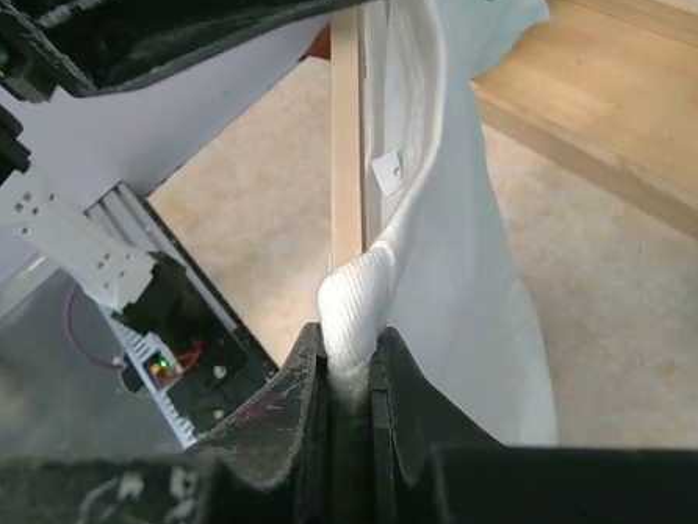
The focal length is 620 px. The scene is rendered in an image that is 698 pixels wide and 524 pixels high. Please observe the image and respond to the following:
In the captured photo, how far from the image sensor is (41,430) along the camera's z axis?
0.786 metres

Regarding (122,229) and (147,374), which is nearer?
(147,374)

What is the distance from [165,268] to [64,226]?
0.453 feet

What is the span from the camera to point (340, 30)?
0.532 ft

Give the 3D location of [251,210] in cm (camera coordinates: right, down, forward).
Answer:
(-13.3, -7.1, 84.4)

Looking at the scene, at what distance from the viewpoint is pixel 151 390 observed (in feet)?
2.468

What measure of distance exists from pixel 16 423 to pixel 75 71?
0.794 metres

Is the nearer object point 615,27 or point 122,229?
point 615,27

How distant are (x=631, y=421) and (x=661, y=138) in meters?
0.323

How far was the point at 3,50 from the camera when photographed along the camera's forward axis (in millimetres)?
145

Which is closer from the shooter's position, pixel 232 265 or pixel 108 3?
pixel 108 3

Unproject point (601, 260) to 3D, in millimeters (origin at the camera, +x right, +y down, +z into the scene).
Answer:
(267, -2, 636)

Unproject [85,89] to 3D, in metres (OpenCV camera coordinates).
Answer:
(-0.066, -0.043, 0.154)

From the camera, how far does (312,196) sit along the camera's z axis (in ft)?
2.684

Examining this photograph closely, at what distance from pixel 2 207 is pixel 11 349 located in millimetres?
469

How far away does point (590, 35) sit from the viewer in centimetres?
77.4

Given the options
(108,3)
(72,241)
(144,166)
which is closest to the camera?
(108,3)

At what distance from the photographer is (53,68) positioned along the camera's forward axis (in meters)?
0.148

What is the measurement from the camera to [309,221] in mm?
799

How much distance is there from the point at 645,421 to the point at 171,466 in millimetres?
602

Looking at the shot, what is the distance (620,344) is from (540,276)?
0.356 ft

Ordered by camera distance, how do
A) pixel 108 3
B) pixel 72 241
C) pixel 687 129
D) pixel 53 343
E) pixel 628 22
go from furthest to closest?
1. pixel 53 343
2. pixel 628 22
3. pixel 687 129
4. pixel 72 241
5. pixel 108 3

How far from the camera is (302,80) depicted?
0.931 metres
